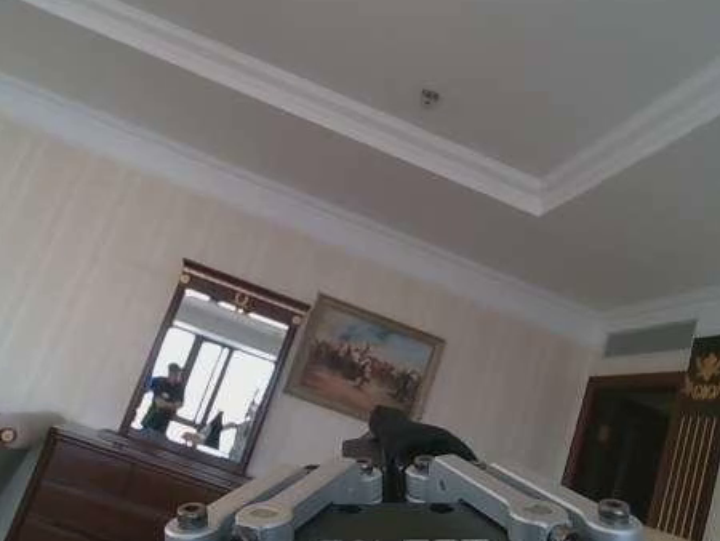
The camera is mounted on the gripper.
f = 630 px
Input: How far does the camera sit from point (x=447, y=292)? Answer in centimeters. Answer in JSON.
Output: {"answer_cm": 381.8}
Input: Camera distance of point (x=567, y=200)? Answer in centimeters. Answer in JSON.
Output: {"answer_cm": 270.7}
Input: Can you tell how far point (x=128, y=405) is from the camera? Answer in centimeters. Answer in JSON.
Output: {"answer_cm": 328.5}
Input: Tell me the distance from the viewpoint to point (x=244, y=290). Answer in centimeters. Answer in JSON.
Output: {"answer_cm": 347.1}
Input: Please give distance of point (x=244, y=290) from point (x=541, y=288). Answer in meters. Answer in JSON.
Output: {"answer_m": 1.806}
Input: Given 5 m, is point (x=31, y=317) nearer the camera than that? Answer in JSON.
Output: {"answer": true}
